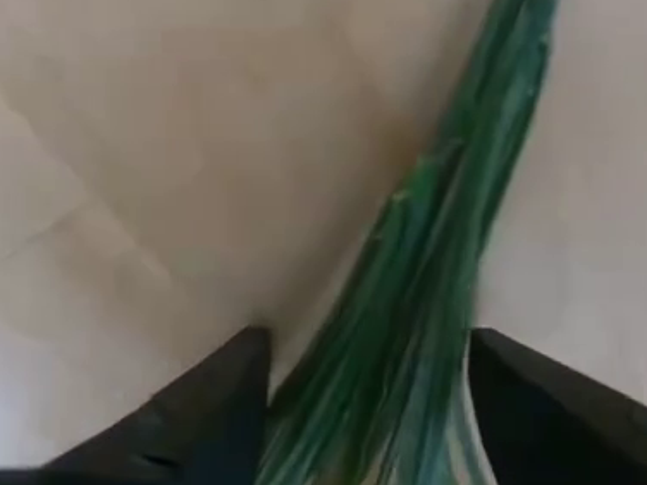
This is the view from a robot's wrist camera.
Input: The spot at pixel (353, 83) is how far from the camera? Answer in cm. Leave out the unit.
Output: 7.5
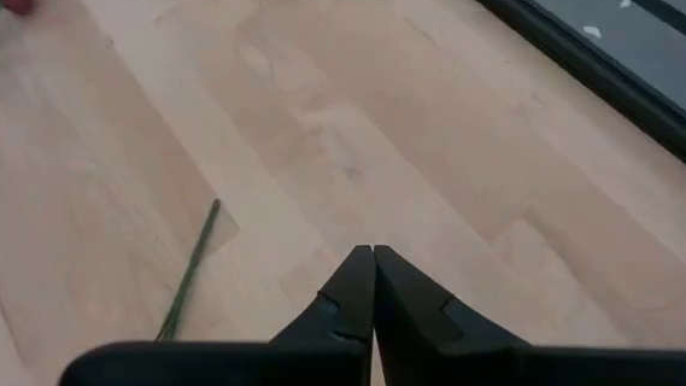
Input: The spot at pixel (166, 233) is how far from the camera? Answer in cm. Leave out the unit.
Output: 31.7
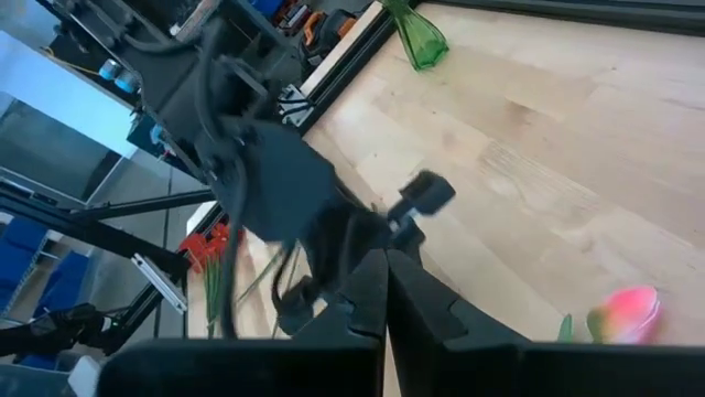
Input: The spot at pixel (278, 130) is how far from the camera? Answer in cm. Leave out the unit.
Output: 20.0
